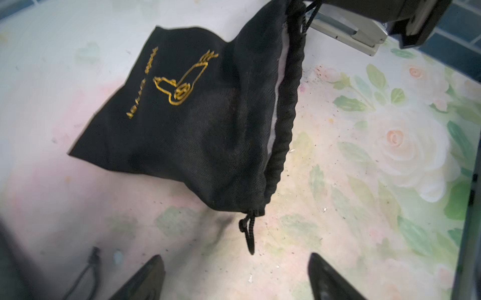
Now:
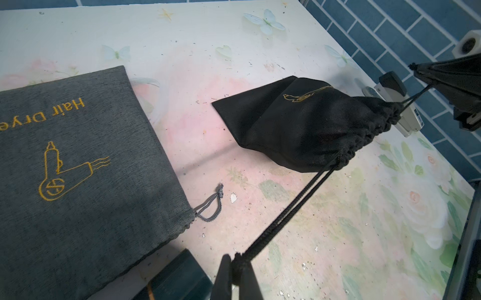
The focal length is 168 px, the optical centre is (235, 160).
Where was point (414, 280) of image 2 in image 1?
[408, 261]
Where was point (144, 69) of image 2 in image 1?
out of view
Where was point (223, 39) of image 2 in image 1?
[86, 36]
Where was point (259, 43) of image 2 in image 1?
[139, 19]
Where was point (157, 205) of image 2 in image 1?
out of view
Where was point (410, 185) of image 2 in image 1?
[388, 124]
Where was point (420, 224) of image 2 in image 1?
[408, 175]
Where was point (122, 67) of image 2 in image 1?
out of view
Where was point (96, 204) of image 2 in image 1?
out of view
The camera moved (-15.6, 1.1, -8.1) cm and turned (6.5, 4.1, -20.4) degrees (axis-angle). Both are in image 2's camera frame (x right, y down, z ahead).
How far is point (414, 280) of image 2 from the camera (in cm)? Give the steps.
In image 1: (408, 261)
Lens distortion: small, but non-square pixels can throw off triangulation
Depth ~ 26.8 cm
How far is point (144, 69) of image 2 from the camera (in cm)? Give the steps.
In image 1: out of view, so can't triangulate
Depth ~ 27.3 cm
